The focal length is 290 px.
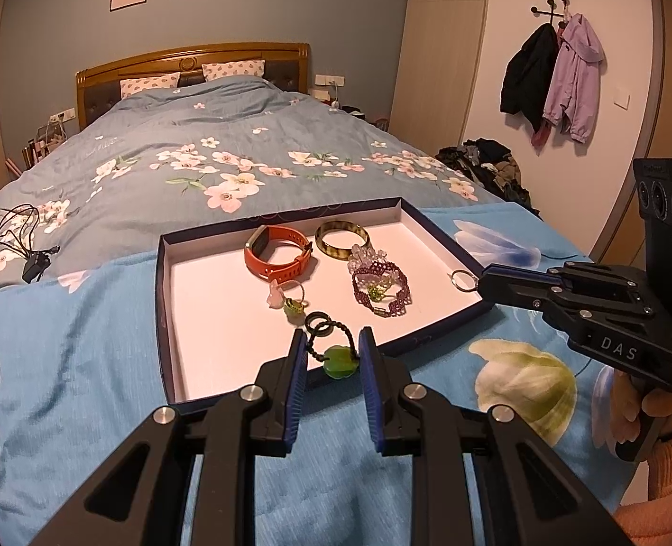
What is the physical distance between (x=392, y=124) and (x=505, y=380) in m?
2.721

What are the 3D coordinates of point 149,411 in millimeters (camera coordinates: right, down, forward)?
(-129, 97, 156)

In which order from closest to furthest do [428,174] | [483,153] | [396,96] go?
[428,174], [483,153], [396,96]

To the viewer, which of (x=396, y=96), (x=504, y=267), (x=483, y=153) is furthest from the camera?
(x=396, y=96)

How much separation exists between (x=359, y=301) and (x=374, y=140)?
3.131ft

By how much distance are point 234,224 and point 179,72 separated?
1.966 m

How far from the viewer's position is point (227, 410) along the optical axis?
0.071 m

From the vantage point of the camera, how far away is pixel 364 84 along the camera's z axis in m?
2.152

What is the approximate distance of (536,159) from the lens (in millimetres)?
1309

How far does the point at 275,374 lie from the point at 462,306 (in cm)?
23.3

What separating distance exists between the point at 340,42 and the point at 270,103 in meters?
1.016

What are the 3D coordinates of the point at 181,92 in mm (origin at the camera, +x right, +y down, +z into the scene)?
(-952, -1103, 1360)

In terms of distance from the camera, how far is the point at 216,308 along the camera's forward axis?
0.778 feet

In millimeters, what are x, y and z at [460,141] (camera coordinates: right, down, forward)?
(901, -941, 1817)

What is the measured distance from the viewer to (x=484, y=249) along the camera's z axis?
361 mm

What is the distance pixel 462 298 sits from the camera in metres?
0.282

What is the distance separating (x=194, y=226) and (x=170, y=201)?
8.1 cm

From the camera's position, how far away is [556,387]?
0.199m

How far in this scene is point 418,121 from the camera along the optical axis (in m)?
2.132

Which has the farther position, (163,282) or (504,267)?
(163,282)

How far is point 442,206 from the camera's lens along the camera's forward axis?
0.635 m

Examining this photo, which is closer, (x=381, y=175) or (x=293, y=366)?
(x=293, y=366)

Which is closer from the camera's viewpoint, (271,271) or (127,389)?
(127,389)
